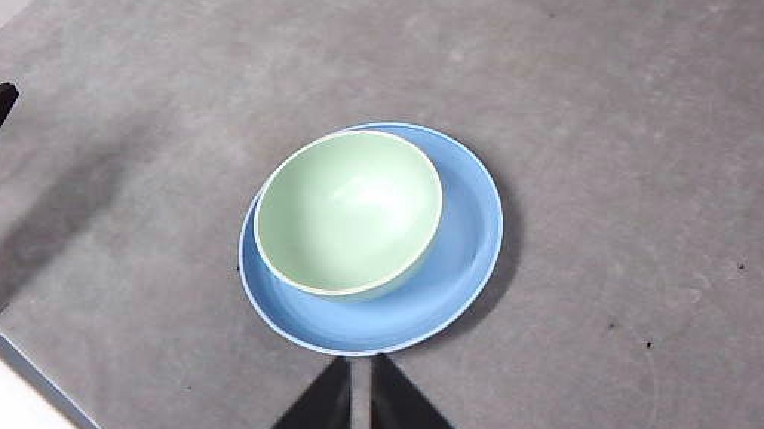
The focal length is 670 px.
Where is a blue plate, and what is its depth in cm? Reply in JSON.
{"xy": [383, 324], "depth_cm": 46.9}
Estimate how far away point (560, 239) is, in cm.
48.0
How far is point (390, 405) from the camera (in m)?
0.100
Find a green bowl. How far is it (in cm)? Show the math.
Location: (347, 215)
Edges: (255, 215), (439, 215)
Size in pixels = 439 − 255 = 184 px
True size ≈ 13.2 cm
Depth = focal length × true size / size in pixels = 670 × 13.2 / 184 = 48.1 cm
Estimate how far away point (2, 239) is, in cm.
60.8
